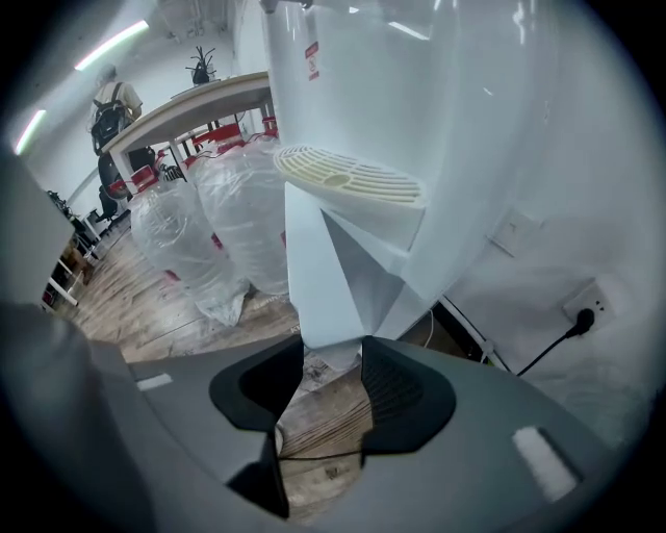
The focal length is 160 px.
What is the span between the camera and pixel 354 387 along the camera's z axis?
1.146 ft

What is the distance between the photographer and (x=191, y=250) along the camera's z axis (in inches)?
13.72

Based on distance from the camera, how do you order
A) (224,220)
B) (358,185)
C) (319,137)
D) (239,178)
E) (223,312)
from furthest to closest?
(223,312) → (224,220) → (239,178) → (319,137) → (358,185)

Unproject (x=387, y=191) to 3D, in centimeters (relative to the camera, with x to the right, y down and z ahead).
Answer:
(3.4, -4.3, 9.0)

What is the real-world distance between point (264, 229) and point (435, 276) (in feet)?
1.23

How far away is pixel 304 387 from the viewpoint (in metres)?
0.36

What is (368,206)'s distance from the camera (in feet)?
0.31

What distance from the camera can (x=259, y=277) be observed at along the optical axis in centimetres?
47.7

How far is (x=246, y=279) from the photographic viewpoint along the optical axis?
53.4 cm

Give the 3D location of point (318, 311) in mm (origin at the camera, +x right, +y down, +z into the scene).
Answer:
(-9, 33, 97)

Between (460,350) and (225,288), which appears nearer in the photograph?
(460,350)

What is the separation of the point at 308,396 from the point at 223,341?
13.15 inches

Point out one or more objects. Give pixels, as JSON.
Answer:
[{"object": "water dispenser", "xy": [416, 105]}]

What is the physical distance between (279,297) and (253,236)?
0.834ft

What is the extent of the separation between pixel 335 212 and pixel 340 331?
0.09 m

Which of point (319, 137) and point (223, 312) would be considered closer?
point (319, 137)

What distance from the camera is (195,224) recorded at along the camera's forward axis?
1.112ft

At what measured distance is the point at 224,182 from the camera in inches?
10.51
